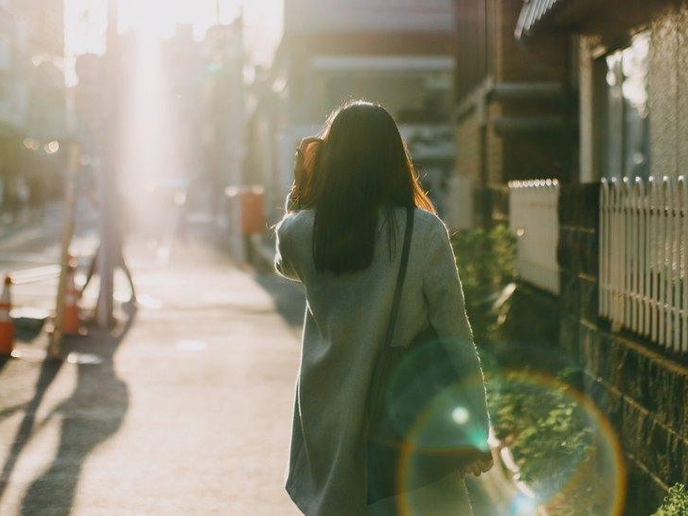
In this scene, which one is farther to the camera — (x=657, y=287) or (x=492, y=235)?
(x=492, y=235)

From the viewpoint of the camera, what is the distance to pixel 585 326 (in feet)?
23.5

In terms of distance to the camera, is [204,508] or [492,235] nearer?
[204,508]

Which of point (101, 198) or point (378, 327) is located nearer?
point (378, 327)

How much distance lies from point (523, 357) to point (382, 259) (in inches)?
233

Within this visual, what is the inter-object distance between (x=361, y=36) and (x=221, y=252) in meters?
8.40

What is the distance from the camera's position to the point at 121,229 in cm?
1565

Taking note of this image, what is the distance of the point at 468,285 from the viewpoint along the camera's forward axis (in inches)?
439

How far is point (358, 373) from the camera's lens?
137 inches

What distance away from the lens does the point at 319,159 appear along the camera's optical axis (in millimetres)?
3562

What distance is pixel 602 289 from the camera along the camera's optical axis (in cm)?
691

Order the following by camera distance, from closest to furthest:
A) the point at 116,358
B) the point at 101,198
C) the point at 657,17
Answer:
the point at 657,17, the point at 116,358, the point at 101,198

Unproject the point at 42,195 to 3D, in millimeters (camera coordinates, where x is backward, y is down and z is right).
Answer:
(-51894, -2816, -13469)

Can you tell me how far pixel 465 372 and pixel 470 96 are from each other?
14881 mm

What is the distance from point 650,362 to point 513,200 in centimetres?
570

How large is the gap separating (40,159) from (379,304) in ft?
239

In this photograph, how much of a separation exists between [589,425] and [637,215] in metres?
1.25

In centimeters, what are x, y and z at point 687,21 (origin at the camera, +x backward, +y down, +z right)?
(-816, -166, 241)

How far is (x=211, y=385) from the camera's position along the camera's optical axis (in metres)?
9.72

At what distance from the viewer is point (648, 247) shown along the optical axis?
6.03m

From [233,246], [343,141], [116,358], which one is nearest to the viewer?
[343,141]

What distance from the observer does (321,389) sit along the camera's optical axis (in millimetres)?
3572

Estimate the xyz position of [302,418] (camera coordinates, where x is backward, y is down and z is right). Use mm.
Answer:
(-3625, 502, -131)
